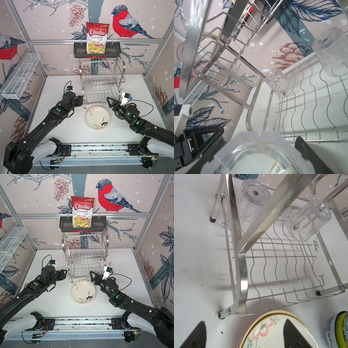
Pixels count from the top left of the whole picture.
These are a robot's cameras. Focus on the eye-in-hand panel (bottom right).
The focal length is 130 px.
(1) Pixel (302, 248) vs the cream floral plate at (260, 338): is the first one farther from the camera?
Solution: yes
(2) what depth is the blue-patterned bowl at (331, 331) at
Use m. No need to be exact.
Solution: About 0.36 meters from the camera.
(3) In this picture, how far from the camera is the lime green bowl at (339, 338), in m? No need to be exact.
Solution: I'd say 0.34 meters.
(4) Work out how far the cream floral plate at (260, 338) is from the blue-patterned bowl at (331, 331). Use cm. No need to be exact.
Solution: Straight line: 19 centimeters.
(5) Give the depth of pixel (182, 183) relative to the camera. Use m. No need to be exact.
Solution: Roughly 0.33 meters.
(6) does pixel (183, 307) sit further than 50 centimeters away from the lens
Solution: no
